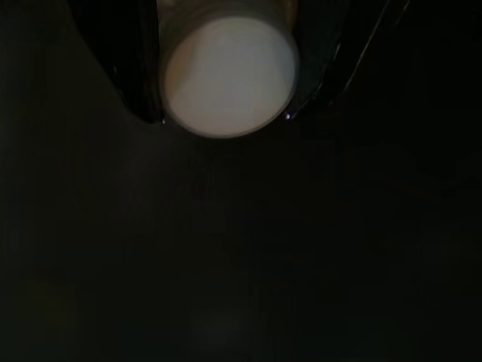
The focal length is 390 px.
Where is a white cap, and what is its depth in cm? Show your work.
Position in the image: (231, 72)
Edges: (163, 76), (296, 76)
Size in the image = 296 - 163 = 133 px
Real size ≈ 2.9 cm
Depth = focal length · real size / size in the image = 390 · 2.9 / 133 = 8.5 cm
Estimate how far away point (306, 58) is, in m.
0.09
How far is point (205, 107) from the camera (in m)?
0.09
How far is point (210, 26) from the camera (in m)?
0.08
